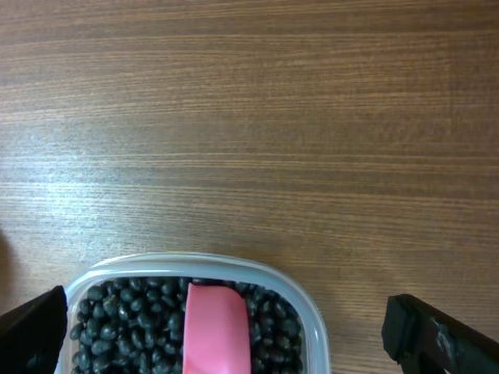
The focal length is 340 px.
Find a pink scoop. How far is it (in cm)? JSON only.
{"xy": [216, 339], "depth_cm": 17.9}
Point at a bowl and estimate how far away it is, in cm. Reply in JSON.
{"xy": [198, 265], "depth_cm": 18.7}
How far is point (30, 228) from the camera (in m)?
0.296
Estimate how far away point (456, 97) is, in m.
0.232
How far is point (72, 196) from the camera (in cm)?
29.0
